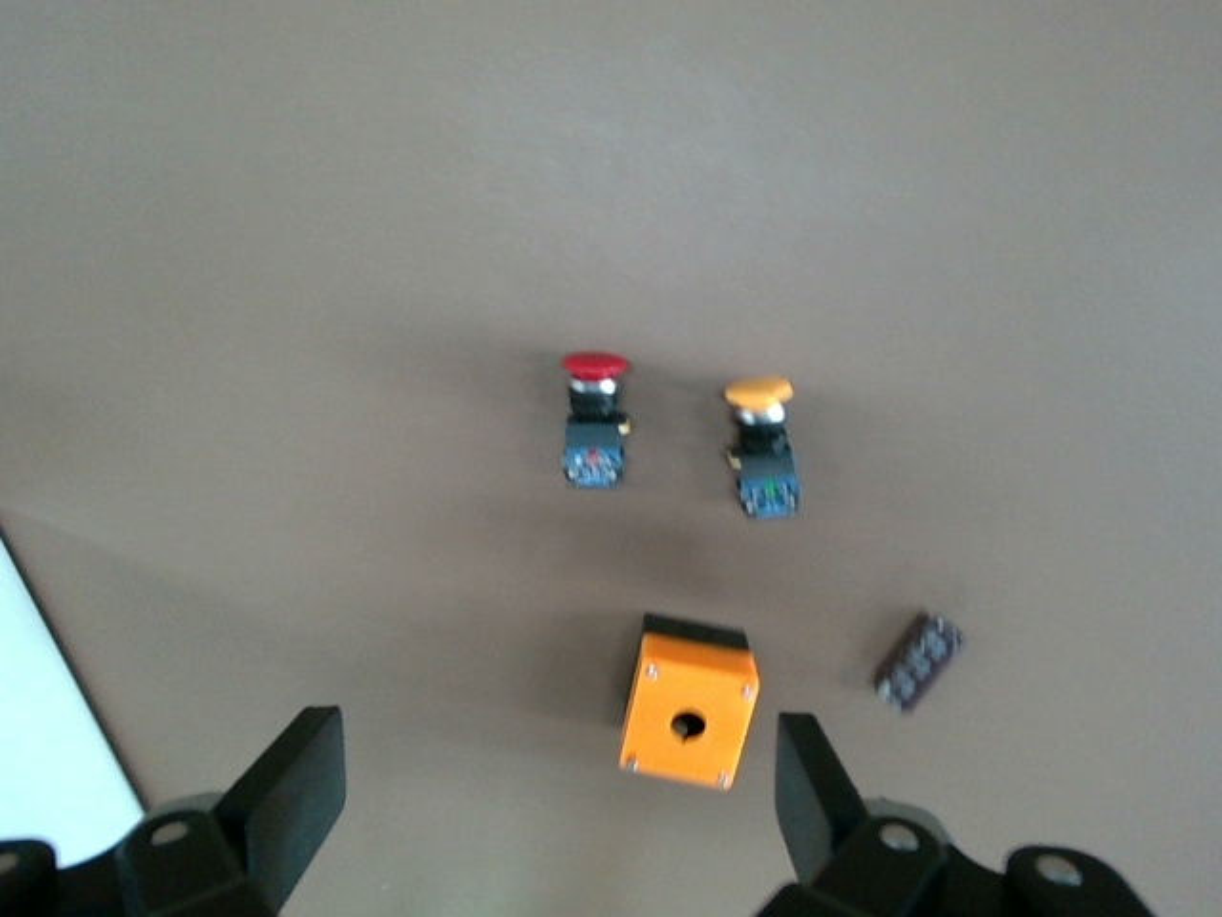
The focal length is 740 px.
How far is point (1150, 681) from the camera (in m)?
0.50
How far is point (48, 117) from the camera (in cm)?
43.2
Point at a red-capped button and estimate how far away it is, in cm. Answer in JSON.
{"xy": [587, 367], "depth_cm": 43.0}
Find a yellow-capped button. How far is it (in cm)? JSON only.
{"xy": [753, 396], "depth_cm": 43.3}
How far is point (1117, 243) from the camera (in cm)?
42.4
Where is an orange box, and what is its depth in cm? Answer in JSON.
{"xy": [697, 679], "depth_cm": 44.4}
